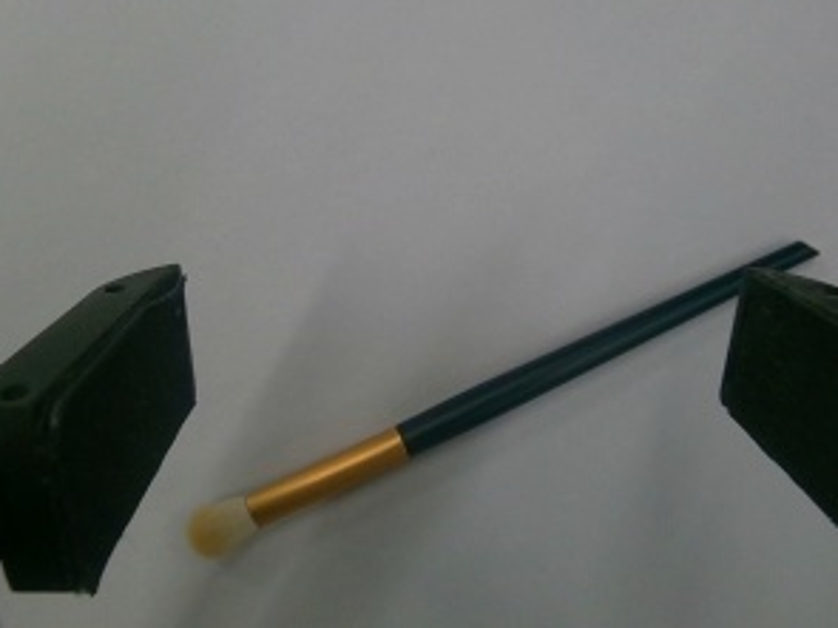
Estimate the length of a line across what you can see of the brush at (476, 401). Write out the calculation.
Physical size ≈ 15.5 cm
Edges: (190, 542), (799, 242)
Size in pixels = √((799 - 190)² + (542 - 242)²) = 679 px
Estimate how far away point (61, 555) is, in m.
0.062
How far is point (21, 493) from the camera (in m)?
0.060
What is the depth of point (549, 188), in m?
0.150
